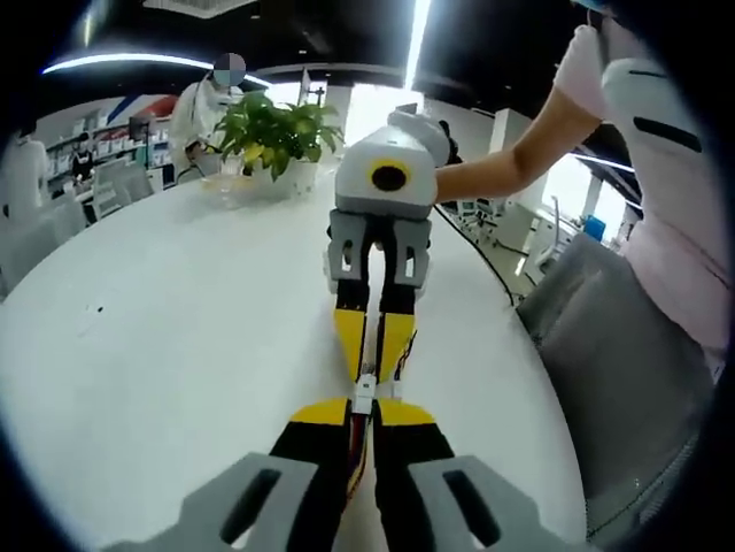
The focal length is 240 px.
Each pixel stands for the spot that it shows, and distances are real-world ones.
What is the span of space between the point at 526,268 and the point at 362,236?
351.5cm

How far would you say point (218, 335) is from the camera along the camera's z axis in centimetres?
20.9

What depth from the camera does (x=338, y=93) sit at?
4.071 metres

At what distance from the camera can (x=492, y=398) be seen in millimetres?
194

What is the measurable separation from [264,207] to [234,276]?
341 millimetres

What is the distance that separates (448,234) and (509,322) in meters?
0.346

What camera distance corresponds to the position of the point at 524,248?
3379 mm

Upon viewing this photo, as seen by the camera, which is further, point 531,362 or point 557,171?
point 557,171

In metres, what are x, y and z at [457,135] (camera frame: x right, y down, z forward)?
(2.004, -3.284, 4.283)

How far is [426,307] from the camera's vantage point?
1.004 feet

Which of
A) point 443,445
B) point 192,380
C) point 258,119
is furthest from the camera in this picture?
point 258,119

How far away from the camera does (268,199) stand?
608mm

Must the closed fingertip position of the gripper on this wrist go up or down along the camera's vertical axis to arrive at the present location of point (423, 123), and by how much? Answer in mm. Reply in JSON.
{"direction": "up", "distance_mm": 173}

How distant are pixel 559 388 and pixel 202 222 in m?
0.718

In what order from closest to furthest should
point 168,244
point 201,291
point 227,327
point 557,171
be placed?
1. point 227,327
2. point 201,291
3. point 168,244
4. point 557,171

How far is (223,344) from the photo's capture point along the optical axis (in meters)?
0.201

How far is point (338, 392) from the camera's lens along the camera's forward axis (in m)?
0.186

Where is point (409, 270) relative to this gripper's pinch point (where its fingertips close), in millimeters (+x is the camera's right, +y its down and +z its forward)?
(35, -61, 55)

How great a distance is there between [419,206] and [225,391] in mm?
214

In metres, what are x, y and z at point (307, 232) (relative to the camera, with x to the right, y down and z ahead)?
(-0.114, -0.102, 0.454)

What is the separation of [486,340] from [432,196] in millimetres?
193

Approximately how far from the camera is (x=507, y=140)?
3425 mm

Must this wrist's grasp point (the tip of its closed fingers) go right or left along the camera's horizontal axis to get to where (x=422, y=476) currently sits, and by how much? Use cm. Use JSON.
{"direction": "right", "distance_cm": 1.7}

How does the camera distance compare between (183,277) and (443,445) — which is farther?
(183,277)

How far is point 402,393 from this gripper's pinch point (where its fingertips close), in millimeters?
88

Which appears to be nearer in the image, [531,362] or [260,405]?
[260,405]

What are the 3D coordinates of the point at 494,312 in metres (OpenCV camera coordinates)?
(0.190, 0.040, 0.322)
